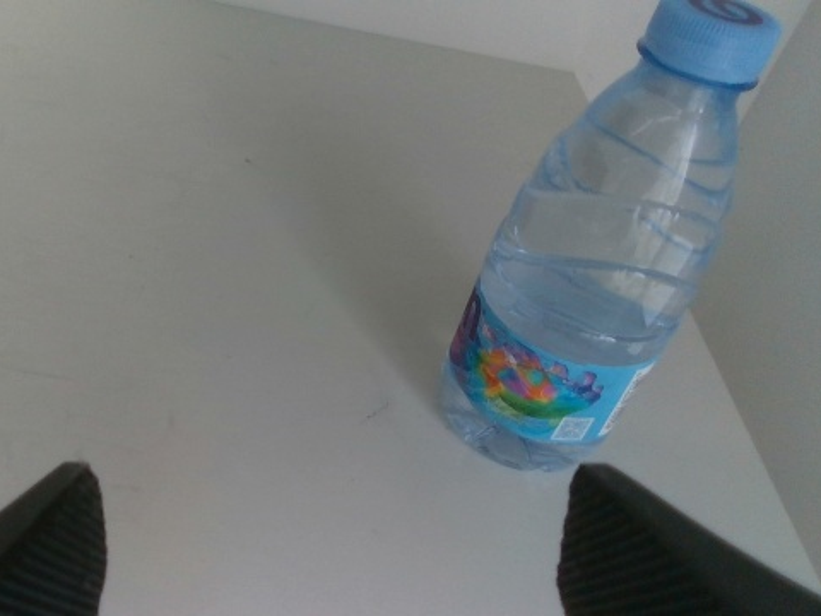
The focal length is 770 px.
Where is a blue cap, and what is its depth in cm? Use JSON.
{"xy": [710, 40], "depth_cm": 19.6}
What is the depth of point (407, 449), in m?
0.290
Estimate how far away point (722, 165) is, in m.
0.217
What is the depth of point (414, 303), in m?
0.355
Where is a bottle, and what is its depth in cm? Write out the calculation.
Pixel: (608, 236)
Edges: (527, 179), (700, 274)
Apparent size = √((700 - 527)² + (274 - 179)²) = 197 px
Actual size ≈ 5.8 cm
Depth = focal length × actual size / apparent size = 770 × 5.8 / 197 = 22.7 cm
